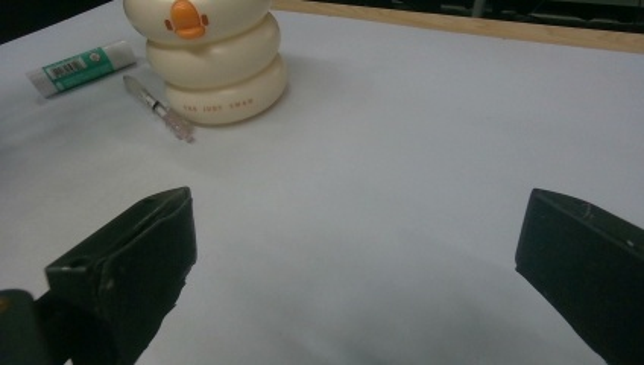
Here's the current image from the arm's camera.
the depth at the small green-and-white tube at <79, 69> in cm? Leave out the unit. 33.3
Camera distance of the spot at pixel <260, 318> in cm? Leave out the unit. 15.9
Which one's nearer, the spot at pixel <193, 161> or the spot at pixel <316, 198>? spot at pixel <316, 198>
